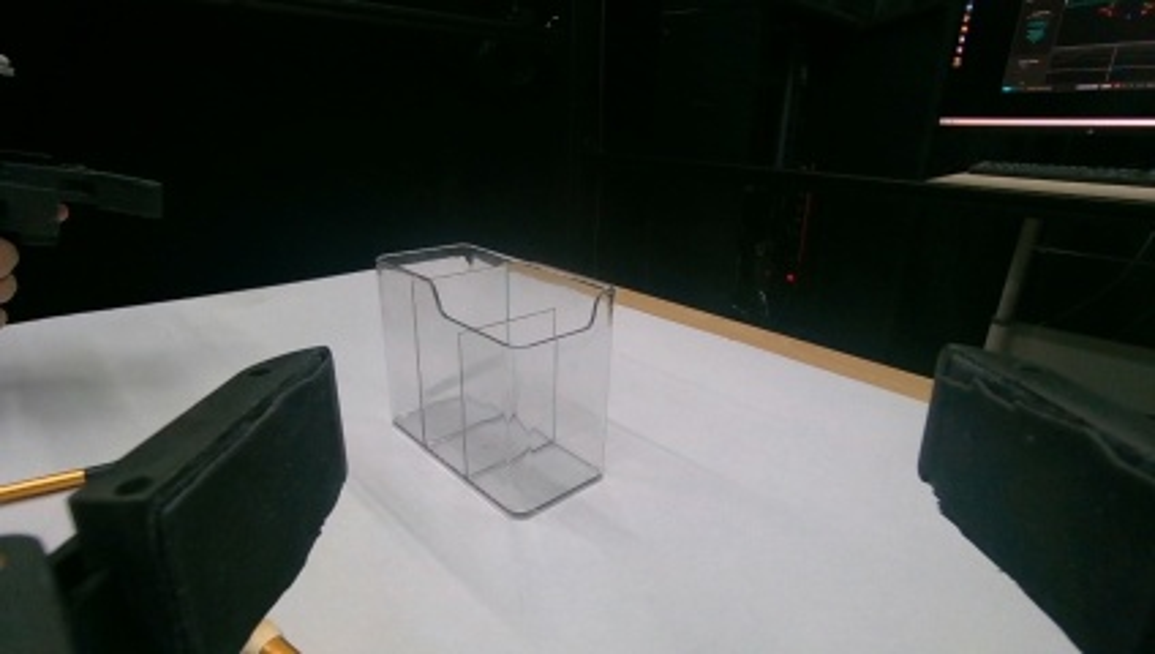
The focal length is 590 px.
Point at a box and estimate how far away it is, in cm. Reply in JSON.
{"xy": [497, 374], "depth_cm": 25.4}
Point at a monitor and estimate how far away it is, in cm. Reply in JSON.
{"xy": [1082, 42], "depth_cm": 112.7}
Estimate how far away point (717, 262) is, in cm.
174.3
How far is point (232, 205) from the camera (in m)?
1.010
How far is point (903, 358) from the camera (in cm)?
170.1
